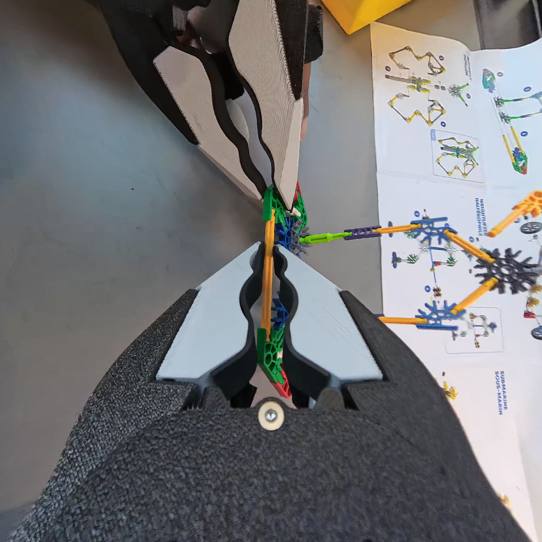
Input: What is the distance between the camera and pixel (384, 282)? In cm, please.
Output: 21.7 cm
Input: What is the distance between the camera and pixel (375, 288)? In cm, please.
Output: 21.5 cm
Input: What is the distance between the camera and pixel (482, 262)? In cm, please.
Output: 24.5 cm
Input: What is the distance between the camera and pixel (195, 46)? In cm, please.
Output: 12.3 cm
